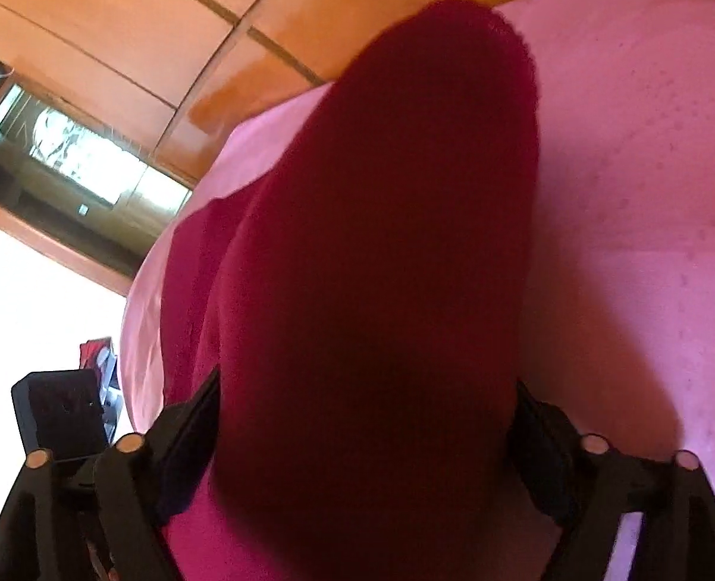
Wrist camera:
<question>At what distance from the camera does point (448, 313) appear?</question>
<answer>About 9.0 centimetres</answer>
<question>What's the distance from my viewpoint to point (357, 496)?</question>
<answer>About 8.0 centimetres</answer>
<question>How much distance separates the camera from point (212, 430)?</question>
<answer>About 9.3 centimetres</answer>
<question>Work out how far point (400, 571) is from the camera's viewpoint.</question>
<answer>About 7.6 centimetres</answer>
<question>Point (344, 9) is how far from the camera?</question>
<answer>About 36.4 centimetres</answer>
